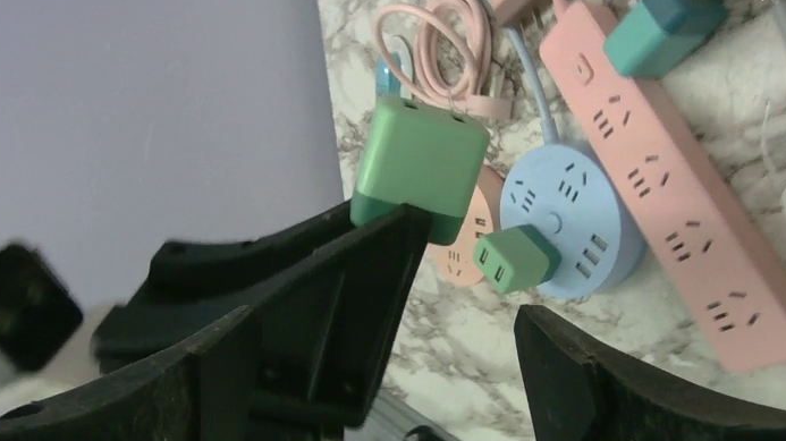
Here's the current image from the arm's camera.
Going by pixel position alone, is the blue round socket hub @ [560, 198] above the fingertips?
Yes
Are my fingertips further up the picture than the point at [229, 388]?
Yes
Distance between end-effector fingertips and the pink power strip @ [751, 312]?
About 200 millimeters
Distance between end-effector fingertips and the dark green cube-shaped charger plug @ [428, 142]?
About 60 millimeters
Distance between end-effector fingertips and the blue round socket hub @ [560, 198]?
About 218 millimeters
